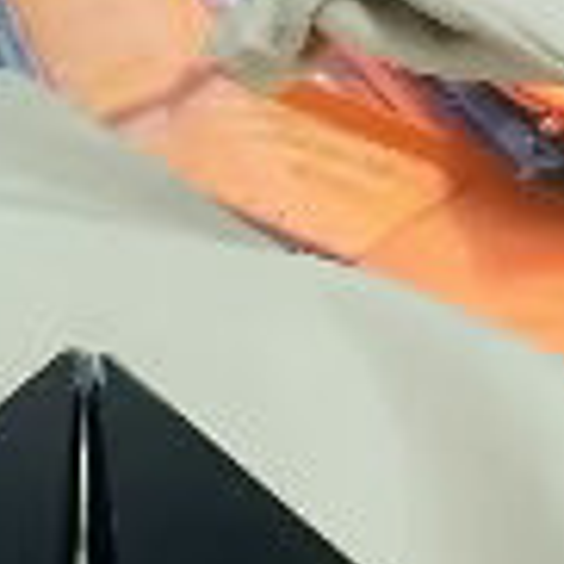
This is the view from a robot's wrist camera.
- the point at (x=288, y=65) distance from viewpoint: 65.1 centimeters
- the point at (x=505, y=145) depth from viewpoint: 62.7 centimeters
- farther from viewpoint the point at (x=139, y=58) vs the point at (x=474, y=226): the point at (x=139, y=58)
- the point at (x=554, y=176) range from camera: 61.0 centimeters
